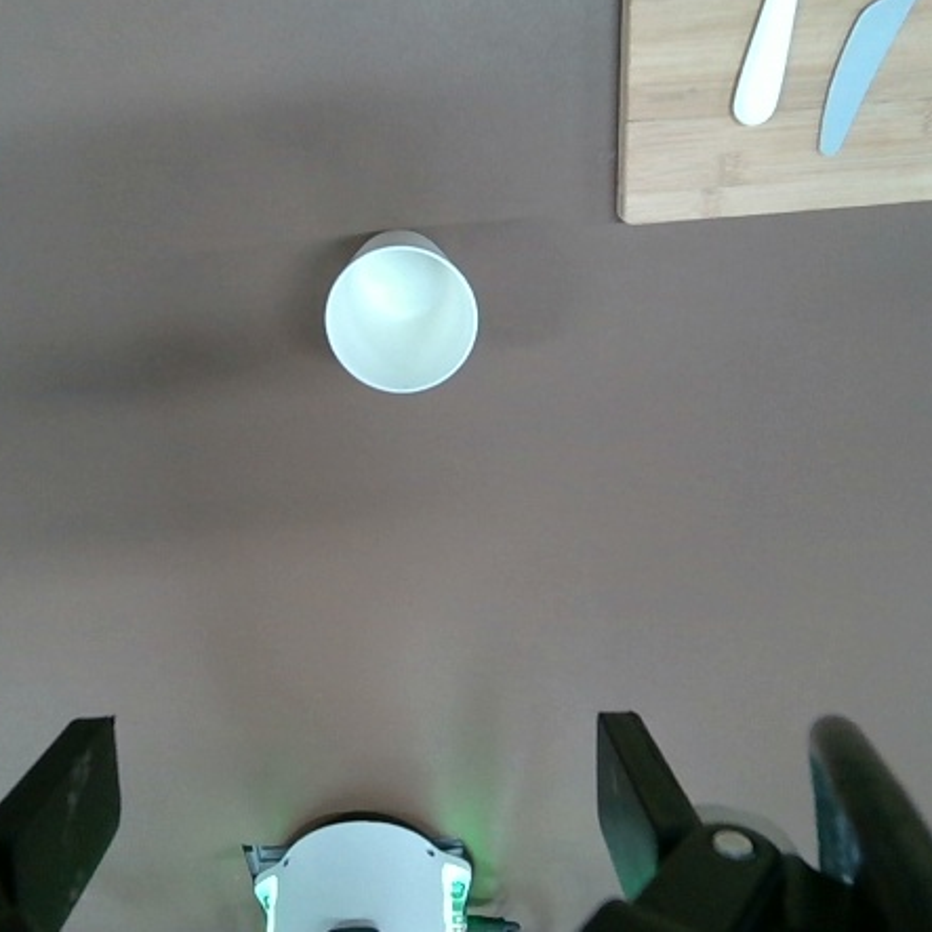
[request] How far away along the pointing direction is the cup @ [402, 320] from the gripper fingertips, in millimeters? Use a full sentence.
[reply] Along the tool axis, the cup @ [402, 320] sits beyond the tool tip by 327 millimeters.
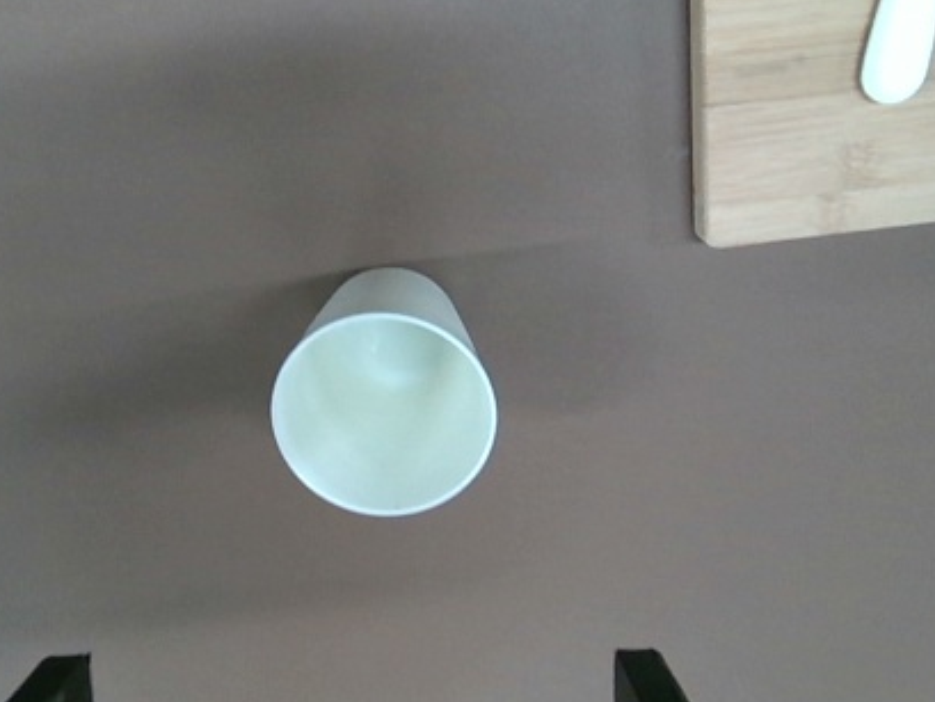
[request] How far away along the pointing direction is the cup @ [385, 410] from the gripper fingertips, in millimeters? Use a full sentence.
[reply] Along the tool axis, the cup @ [385, 410] sits beyond the tool tip by 198 millimeters.
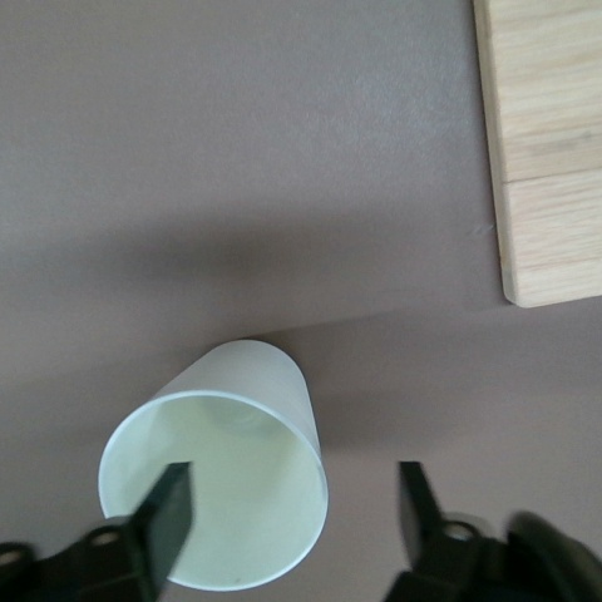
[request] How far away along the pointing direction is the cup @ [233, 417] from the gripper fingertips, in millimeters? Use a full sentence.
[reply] Along the tool axis, the cup @ [233, 417] sits beyond the tool tip by 75 millimeters.
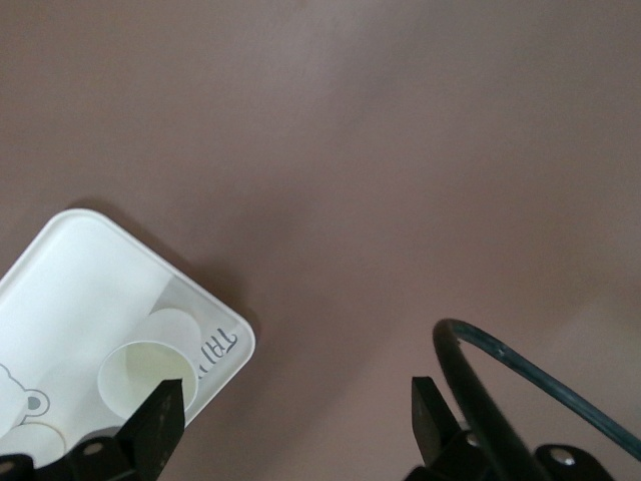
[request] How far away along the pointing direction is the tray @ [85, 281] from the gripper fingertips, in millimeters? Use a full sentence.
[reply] Along the tool axis, the tray @ [85, 281] sits beyond the tool tip by 193 millimeters.
